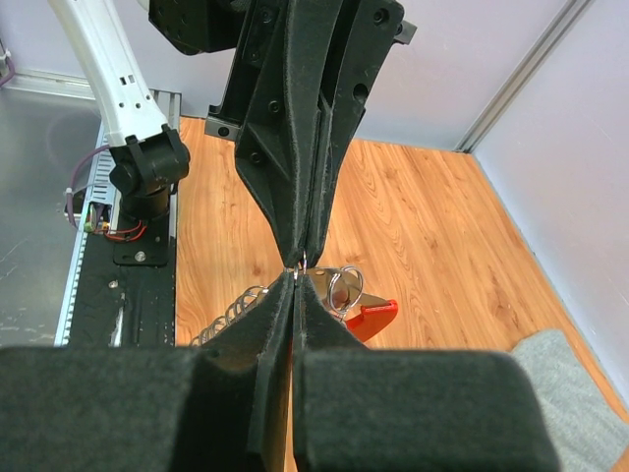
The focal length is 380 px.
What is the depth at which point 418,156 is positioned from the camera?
89.6 cm

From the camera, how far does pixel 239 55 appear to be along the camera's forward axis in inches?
7.32

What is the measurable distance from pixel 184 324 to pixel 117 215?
198 millimetres

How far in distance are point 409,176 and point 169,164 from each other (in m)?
0.534

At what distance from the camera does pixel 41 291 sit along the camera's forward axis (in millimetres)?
461

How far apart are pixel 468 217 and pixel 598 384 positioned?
0.368 meters

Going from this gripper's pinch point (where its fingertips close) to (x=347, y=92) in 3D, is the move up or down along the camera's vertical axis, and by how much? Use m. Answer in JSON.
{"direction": "up", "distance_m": 0.082}

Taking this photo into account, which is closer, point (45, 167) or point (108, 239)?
point (108, 239)

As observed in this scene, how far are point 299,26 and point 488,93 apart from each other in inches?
35.35

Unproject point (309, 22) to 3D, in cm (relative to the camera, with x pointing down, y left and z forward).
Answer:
(-8.6, 0.1, 15.5)

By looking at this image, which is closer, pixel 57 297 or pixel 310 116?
pixel 310 116

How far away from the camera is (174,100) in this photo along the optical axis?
0.754 meters

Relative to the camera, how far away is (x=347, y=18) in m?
0.162

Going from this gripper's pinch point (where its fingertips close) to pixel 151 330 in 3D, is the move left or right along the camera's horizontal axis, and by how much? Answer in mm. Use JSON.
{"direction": "left", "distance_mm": 192}

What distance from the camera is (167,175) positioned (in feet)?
1.563

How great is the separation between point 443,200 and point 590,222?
27.0 cm

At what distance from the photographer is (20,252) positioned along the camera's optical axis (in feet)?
1.581

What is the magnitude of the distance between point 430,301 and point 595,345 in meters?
0.333

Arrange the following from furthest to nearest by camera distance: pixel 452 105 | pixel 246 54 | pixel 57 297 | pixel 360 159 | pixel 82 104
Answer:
pixel 452 105 → pixel 360 159 → pixel 82 104 → pixel 57 297 → pixel 246 54

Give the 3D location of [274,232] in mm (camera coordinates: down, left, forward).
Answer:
(0, 17, 179)

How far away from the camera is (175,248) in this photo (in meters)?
0.555

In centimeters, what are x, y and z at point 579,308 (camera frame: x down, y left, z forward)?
(14.3, -51.4, 72.5)

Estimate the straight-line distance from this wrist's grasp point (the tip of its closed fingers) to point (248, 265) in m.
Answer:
0.435

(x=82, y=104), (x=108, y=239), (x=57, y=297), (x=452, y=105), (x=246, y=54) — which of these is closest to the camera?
(x=246, y=54)

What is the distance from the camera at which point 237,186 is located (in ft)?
2.184

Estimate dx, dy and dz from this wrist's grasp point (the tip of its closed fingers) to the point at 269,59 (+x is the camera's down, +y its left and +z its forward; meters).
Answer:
(-0.098, 0.012, 0.023)

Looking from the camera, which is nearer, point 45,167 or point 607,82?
point 45,167
